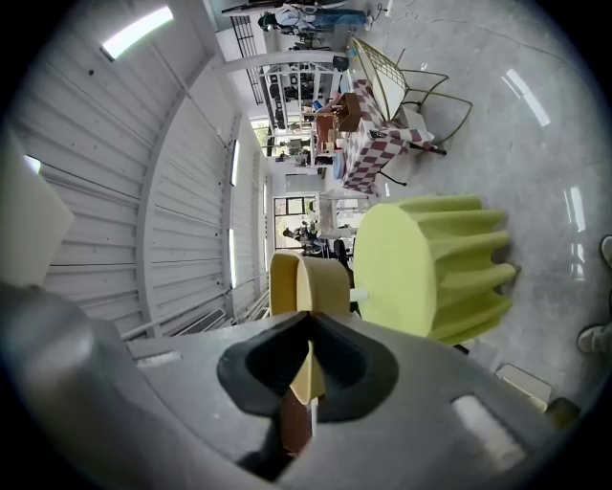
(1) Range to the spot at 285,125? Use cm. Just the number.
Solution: 376.7
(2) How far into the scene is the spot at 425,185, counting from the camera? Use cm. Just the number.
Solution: 98.1
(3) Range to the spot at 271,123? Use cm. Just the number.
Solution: 361.0
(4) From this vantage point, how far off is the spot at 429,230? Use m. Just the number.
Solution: 0.322
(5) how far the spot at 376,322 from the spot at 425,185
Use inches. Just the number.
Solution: 45.7
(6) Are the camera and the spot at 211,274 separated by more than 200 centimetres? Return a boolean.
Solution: True
